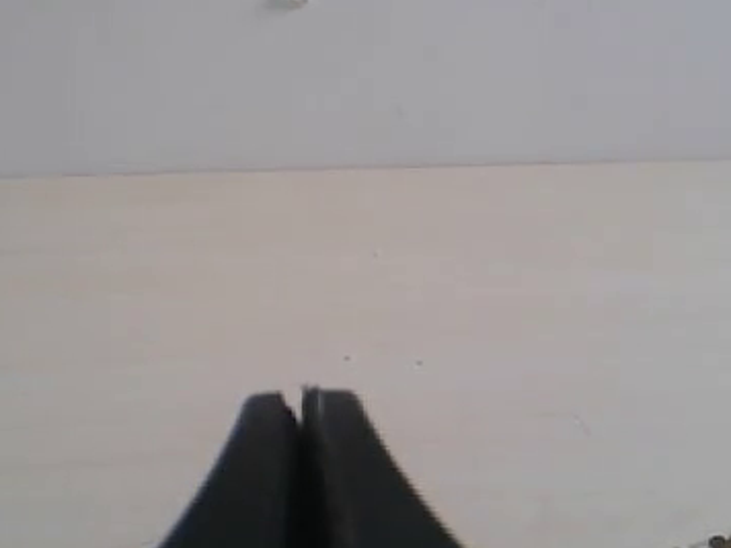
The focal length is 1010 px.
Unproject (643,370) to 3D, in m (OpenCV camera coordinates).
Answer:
(0.143, 0.049, 0.545)

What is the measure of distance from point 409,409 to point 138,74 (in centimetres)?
29.7

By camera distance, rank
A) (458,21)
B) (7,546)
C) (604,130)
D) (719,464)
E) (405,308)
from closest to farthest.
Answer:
1. (7,546)
2. (719,464)
3. (405,308)
4. (458,21)
5. (604,130)

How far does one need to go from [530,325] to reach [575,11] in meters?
0.25

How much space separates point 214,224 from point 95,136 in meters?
0.11

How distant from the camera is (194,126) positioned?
2.212 ft

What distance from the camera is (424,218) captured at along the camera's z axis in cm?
66.9

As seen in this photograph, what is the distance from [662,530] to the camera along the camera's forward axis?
0.45m

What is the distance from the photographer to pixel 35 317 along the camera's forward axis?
20.74 inches

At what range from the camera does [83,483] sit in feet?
1.40

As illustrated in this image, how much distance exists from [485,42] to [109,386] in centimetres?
36.3

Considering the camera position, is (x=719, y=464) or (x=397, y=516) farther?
(x=719, y=464)

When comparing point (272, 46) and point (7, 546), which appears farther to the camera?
point (272, 46)

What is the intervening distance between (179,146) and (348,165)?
122mm

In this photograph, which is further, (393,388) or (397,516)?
(393,388)

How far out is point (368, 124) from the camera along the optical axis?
0.71m

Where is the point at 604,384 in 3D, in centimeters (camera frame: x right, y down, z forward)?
(12.0, 5.5, 53.0)

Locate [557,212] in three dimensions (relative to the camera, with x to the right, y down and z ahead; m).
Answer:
(0.130, -0.042, 0.697)

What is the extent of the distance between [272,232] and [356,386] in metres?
0.16

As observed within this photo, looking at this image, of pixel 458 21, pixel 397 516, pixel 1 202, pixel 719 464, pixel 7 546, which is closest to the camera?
pixel 397 516

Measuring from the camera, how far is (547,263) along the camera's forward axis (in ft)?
2.08

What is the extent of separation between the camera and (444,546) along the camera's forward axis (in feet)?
0.28

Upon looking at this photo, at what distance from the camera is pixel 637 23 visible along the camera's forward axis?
2.349ft
